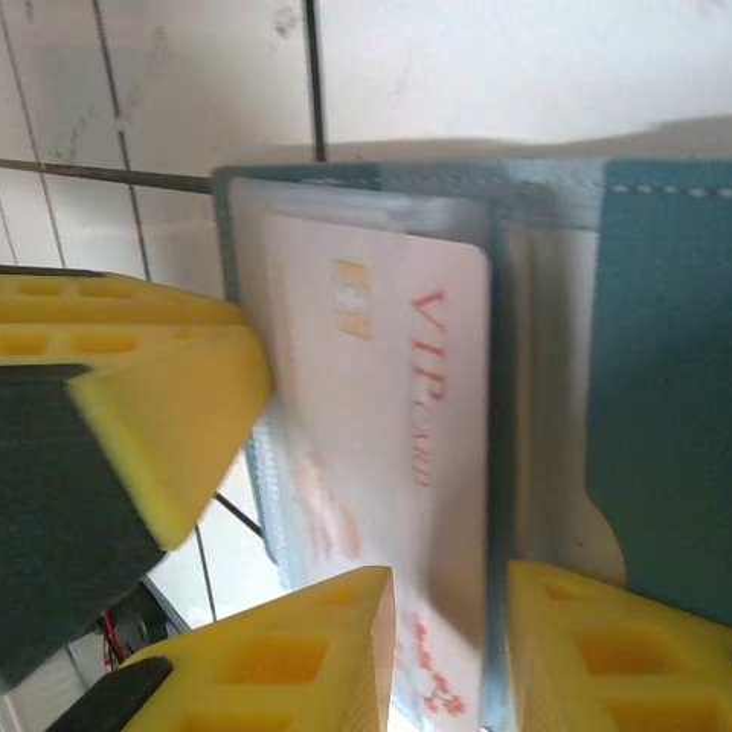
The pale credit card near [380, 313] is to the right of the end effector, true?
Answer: no
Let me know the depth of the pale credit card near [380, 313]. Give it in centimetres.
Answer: roughly 8.8 cm
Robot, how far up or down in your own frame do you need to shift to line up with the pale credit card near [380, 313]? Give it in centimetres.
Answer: 4.1 cm up
